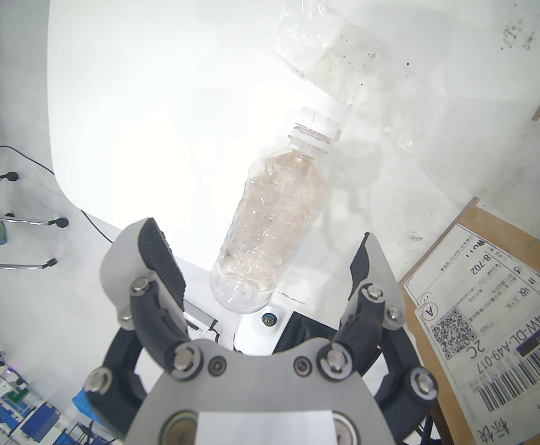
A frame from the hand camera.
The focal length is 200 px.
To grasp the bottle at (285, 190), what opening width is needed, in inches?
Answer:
About 2.4 inches.
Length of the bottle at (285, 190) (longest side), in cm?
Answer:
About 17.4 centimetres.
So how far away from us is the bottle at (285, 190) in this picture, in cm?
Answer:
About 15.2 centimetres.
